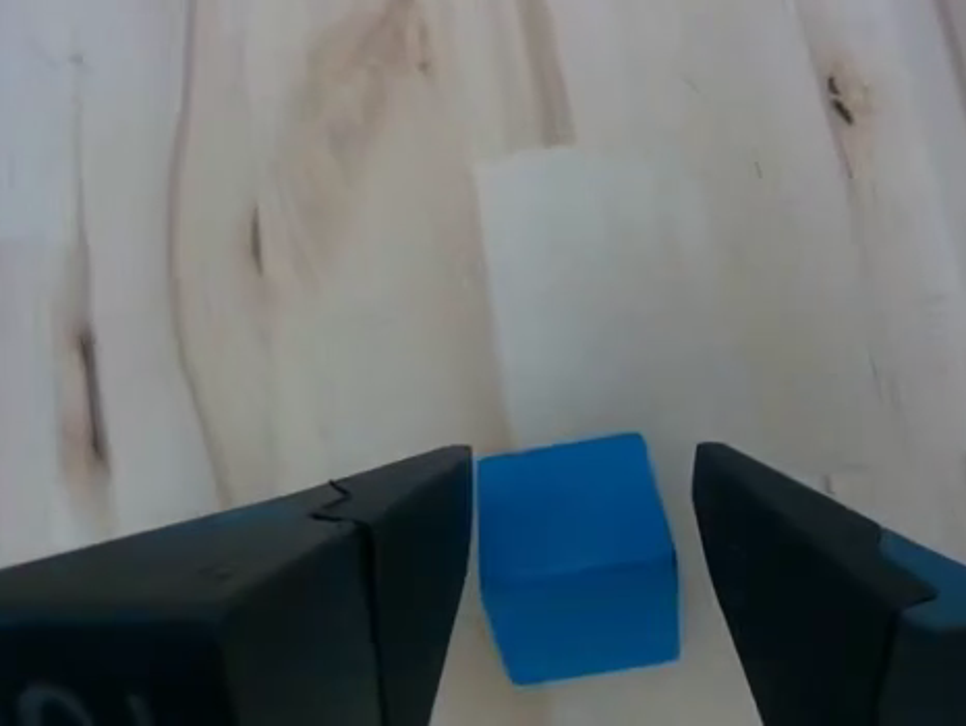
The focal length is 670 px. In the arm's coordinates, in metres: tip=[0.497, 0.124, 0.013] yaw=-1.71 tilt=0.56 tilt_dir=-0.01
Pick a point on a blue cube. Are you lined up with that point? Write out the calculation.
Blue cube: at (577, 550)
Where the gripper would land: (582, 476)
Error right in the picture ≈ -0.001 m
Error up in the picture ≈ -0.011 m
Picture right, in the arm's axes = (cos(yaw), sin(yaw)) = (cos(-1.71), sin(-1.71)) = (-0.139, -0.990)
Picture up, in the arm's axes = (-sin(yaw), cos(yaw)) = (0.990, -0.139)
Move = error right × picture right + error up × picture up = -0.001 × (-0.139, -0.990) + (-0.011) × (0.990, -0.139) = (-0.011, 0.003) m
Goal = tip + move = (0.497, 0.124) + (-0.011, 0.003) = (0.486, 0.127) m
Length of the move = √((-0.011)² + 0.003²) = 0.011 m
Lined up (within 0.02 m)? 0.011 < 0.02, so yes
